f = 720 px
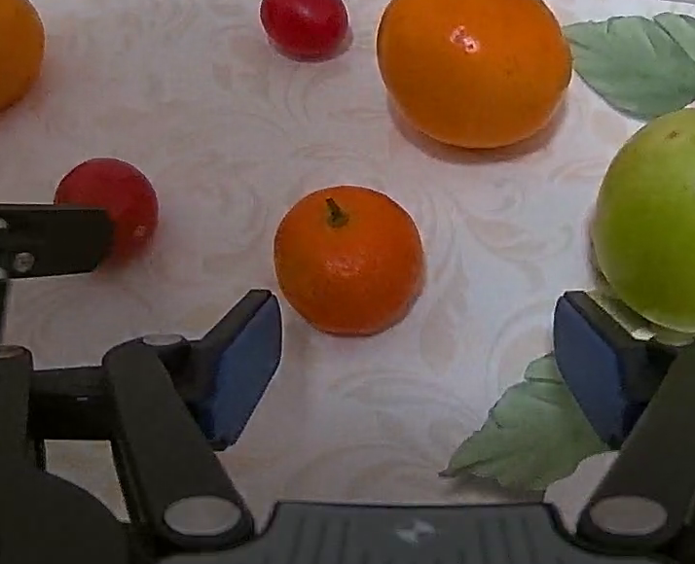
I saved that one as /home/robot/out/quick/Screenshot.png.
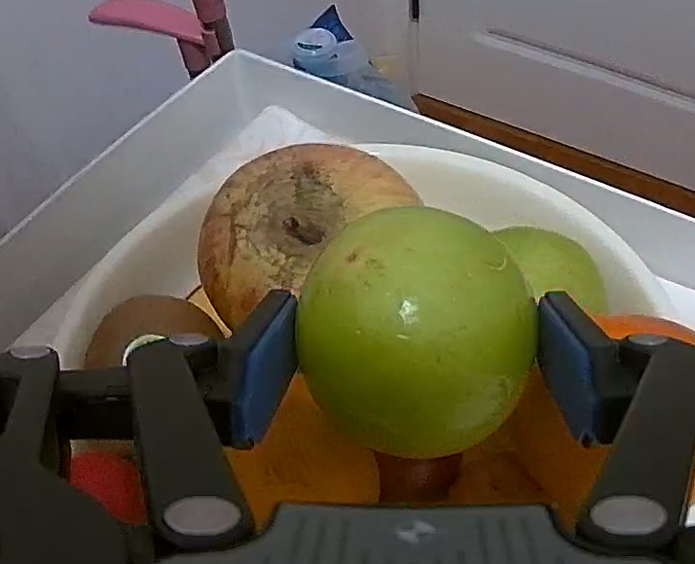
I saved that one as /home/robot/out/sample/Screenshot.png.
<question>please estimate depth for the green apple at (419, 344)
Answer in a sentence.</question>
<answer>The green apple at (419, 344) lies at roughly 11.9 cm from the camera.</answer>
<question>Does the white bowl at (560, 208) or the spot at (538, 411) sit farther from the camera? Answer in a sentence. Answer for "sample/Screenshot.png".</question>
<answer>Depth comparison of the white bowl at (560, 208) and the spot at (538, 411): the farther is the white bowl at (560, 208).</answer>
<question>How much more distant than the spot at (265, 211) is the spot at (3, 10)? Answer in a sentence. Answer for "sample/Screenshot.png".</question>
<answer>Measured from the camera, the spot at (3, 10) sits behind the spot at (265, 211) by 45.3 cm.</answer>
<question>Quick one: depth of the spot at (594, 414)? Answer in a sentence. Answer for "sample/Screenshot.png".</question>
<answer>In camera coordinates, the spot at (594, 414) has a depth of 9.9 cm.</answer>
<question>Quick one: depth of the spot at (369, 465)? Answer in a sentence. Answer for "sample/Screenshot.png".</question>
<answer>Judging by eye, the spot at (369, 465) is 17.7 cm from the camera.</answer>
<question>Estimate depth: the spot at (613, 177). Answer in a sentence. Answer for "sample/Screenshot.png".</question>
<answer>The range from the camera to the spot at (613, 177) is 130.1 cm.</answer>
